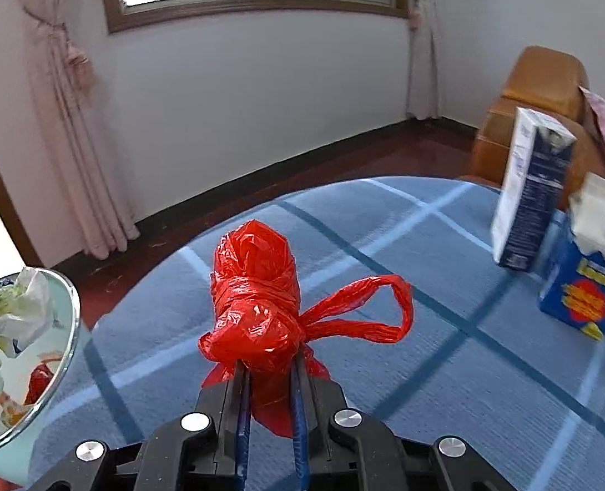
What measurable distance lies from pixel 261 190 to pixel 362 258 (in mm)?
1436

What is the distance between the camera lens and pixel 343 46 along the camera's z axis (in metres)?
1.62

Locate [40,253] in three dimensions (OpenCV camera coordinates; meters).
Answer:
(-0.954, 0.013, 0.990)

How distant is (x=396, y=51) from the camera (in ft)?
6.30

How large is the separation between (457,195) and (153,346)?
1.090ft

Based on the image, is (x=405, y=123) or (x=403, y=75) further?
(x=405, y=123)

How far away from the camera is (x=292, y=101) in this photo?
1.57m

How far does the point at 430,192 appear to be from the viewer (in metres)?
0.35

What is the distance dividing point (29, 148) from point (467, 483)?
48.88 inches

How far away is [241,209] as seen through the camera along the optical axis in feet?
5.00

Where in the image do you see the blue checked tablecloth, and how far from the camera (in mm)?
(491, 405), 169 mm

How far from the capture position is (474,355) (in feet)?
0.66

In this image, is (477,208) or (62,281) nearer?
(62,281)

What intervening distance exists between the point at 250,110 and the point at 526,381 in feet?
4.83

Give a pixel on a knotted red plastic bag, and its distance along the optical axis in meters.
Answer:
[258, 306], 0.111 meters

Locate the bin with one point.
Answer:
(46, 389)

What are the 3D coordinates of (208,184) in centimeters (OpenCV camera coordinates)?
(-40.6, -27.3, 145.3)

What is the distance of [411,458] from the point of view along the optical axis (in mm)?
67

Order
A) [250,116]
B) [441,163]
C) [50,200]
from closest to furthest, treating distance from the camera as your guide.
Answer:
1. [50,200]
2. [250,116]
3. [441,163]

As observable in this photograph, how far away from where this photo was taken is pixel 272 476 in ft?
0.47
